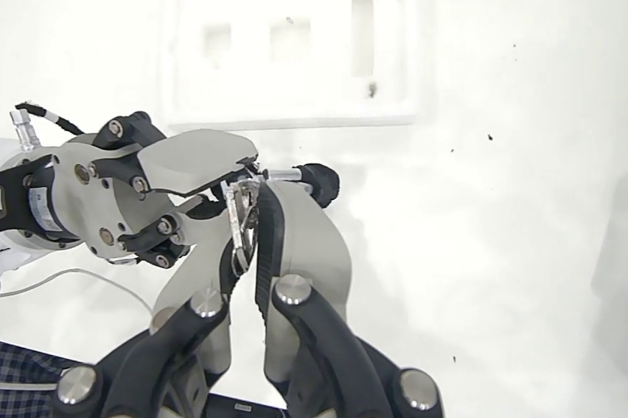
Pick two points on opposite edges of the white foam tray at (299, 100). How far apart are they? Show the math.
Physical size ≈ 31.8 cm
Edge pixels: (161, 37), (424, 29)
Size in pixels = √((424 − 161)² + (37 − 29)²) = 263 px
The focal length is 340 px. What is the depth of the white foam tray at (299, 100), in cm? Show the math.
Distance from the camera = focal length × physical size ÷ size in pixels = 340 × 31.8 ÷ 263 = 41.1 cm
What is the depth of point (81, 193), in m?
0.198
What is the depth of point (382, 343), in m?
0.415
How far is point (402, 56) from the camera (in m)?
0.375
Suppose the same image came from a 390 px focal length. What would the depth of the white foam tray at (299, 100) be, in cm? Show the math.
Distance from the camera = focal length × physical size ÷ size in pixels = 390 × 31.8 ÷ 263 = 47.2 cm
